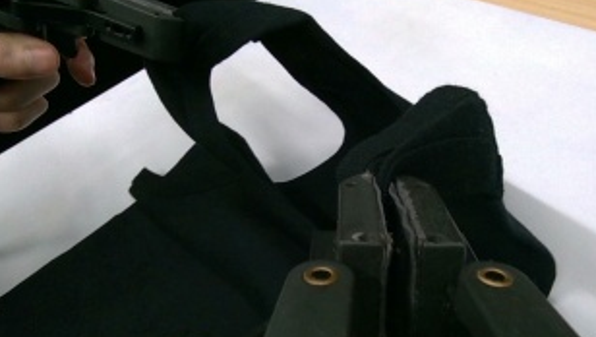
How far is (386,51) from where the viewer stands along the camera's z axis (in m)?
0.39

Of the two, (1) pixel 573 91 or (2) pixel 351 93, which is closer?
(2) pixel 351 93

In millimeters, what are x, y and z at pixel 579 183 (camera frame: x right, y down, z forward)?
(169, 9, 235)

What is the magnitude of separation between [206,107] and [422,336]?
0.18m

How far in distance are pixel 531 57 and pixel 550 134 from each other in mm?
89

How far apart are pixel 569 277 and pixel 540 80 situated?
0.16 metres

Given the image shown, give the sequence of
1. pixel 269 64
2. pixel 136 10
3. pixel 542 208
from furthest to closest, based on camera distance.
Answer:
1. pixel 269 64
2. pixel 542 208
3. pixel 136 10

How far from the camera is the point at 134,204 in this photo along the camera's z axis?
35.8 centimetres

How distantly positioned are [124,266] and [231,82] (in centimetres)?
21.0

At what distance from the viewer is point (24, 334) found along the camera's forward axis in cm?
30.4

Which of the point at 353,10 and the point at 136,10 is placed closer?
the point at 136,10

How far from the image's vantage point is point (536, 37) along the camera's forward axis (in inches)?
13.14

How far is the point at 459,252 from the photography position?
0.07 meters

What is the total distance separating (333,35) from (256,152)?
0.17 meters

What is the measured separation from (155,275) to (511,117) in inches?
10.79

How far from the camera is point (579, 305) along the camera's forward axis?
0.19 meters

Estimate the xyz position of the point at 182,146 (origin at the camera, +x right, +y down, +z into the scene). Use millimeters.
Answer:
(-103, -20, 393)

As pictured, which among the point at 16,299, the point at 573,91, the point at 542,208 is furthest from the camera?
the point at 16,299

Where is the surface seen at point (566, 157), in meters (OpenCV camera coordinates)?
(0.169, -0.007, 0.250)

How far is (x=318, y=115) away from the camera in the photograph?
358mm

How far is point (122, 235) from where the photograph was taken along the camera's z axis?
33.8 centimetres

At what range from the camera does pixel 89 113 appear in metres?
0.49

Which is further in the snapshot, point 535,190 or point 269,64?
point 269,64
